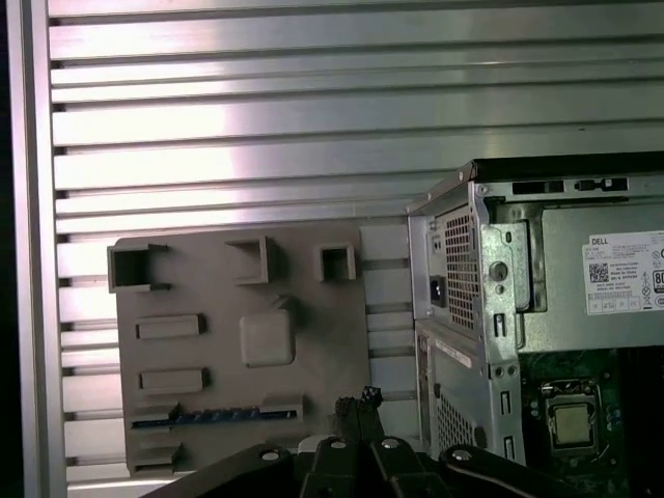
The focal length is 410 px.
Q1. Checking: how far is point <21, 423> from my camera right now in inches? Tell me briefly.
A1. 15.1 inches from the camera.

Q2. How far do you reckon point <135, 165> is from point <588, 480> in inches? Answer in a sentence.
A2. My estimate is 19.3 inches.

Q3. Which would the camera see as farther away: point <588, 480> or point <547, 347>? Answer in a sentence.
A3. Point <588, 480> is farther.

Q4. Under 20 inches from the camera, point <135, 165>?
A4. yep

